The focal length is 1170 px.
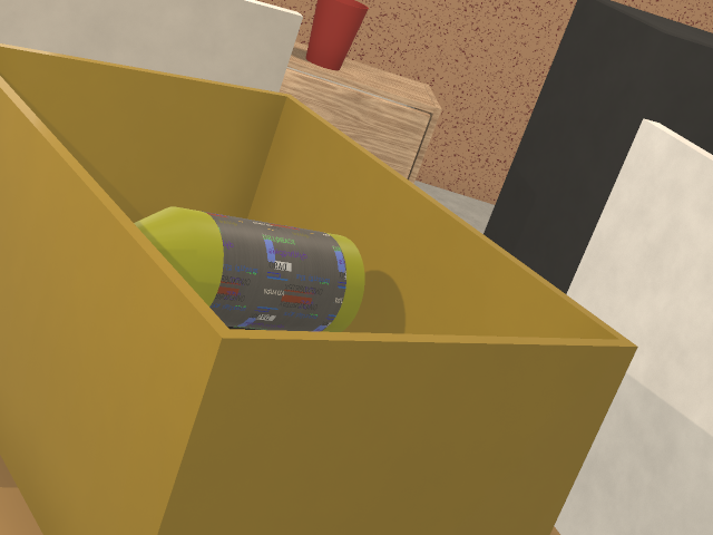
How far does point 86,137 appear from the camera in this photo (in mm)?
812

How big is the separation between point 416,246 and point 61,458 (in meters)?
0.282

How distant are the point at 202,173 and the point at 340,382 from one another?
0.398m

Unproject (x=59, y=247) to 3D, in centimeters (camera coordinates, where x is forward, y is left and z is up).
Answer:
(59.3, 15.1, 1.0)

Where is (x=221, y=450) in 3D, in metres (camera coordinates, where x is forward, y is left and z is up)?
(0.495, 0.057, -0.078)

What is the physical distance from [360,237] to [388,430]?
0.277 metres

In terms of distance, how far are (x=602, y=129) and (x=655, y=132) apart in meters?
0.962

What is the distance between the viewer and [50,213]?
60.4cm

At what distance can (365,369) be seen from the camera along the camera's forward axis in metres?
0.520

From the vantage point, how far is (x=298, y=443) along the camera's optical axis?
20.41 inches

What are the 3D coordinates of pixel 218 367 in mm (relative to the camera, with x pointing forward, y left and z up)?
(472, 56, -40)

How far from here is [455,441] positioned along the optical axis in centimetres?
57.9

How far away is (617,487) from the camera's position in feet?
3.651

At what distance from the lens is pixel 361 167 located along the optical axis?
811mm

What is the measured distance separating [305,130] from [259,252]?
20.6 cm

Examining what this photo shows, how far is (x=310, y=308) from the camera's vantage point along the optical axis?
711 mm

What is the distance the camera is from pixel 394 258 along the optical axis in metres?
0.777
